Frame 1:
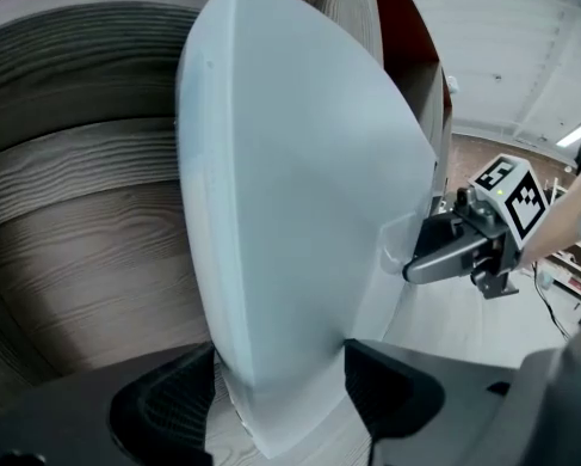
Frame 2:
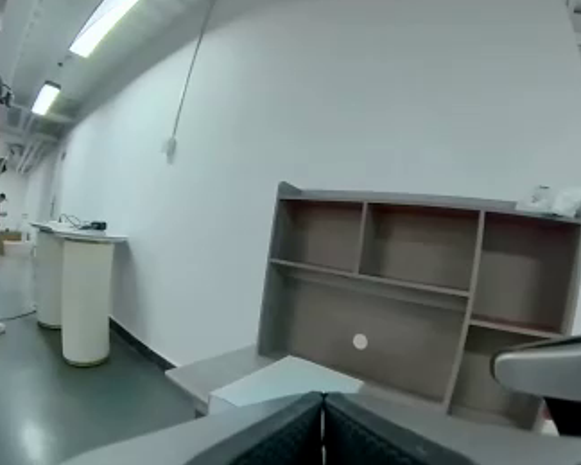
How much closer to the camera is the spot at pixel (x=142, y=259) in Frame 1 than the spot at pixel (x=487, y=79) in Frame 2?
0.572 m

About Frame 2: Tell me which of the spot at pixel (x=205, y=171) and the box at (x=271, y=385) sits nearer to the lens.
the box at (x=271, y=385)

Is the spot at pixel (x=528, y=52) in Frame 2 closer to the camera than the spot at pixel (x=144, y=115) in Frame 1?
no

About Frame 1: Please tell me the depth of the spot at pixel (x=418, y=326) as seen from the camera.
0.339 m

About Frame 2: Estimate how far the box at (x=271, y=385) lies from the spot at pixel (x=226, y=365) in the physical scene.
0.257 m

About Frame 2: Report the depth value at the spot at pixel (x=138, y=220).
1.771 m

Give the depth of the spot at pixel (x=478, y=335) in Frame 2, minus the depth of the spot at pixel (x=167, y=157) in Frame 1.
0.501 m

